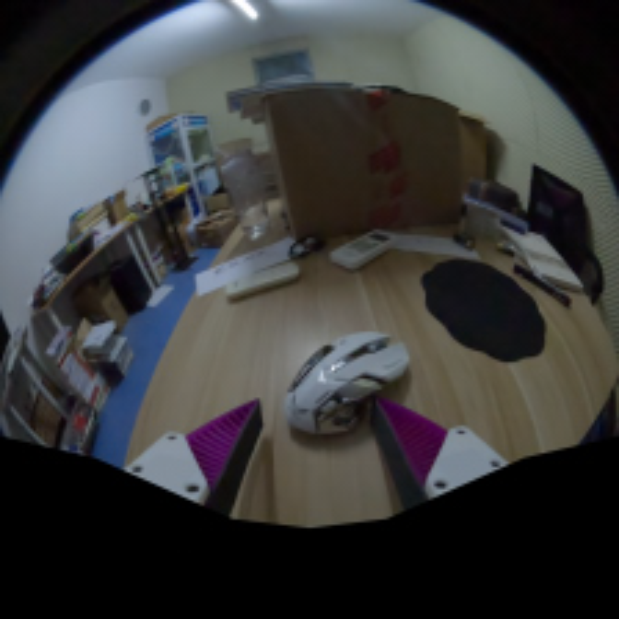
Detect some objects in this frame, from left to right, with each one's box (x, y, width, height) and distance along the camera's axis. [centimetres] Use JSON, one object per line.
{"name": "cardboard box", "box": [108, 191, 22, 33], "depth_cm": 155.7}
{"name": "white paper sheet", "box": [196, 238, 97, 58], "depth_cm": 42.5}
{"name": "cardboard box", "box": [196, 213, 42, 36], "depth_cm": 245.9}
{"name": "cardboard box", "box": [207, 193, 25, 20], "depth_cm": 279.8}
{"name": "white remote control", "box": [227, 263, 71, 35], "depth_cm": 35.8}
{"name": "cardboard box", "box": [263, 88, 215, 150], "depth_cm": 37.7}
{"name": "white computer mouse", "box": [285, 332, 124, 102], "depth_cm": 16.8}
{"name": "white remote control", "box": [329, 232, 66, 39], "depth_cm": 38.8}
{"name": "white paper sheet", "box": [384, 232, 97, 28], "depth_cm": 41.2}
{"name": "black mouse pad", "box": [423, 260, 121, 102], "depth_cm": 26.6}

